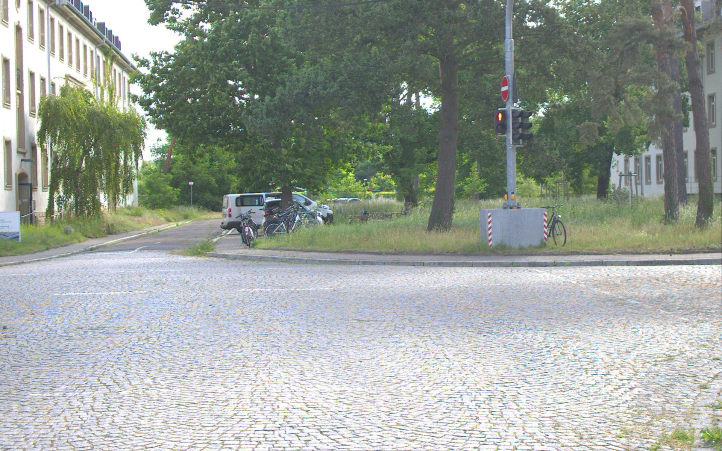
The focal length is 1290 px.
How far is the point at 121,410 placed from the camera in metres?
9.12

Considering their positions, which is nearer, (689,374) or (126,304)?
(689,374)

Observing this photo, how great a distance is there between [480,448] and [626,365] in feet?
13.2

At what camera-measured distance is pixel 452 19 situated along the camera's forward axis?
38.6m

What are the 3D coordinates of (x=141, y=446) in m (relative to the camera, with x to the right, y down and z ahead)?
(-1.31, 1.35, 7.79)

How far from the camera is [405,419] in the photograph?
28.8ft

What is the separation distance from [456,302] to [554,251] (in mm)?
12268

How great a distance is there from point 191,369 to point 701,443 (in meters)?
4.72

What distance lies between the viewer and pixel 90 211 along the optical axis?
61924 mm

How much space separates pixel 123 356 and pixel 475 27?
28.0 m

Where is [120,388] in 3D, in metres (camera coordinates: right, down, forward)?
(-1.88, 1.31, 10.16)

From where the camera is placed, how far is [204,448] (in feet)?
25.3

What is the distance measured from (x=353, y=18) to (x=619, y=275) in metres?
15.6

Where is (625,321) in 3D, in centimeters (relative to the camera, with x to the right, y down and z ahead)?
(319, 119, 1536)

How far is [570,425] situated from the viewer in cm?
854

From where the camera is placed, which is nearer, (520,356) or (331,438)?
(331,438)

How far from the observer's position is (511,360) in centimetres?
1177

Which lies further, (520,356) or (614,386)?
(520,356)

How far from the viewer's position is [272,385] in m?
10.2

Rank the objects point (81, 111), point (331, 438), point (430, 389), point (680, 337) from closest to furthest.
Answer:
point (331, 438) < point (430, 389) < point (680, 337) < point (81, 111)

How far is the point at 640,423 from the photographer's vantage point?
8.77 metres

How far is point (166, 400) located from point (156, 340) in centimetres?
408

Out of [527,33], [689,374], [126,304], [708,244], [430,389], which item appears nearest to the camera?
[430,389]
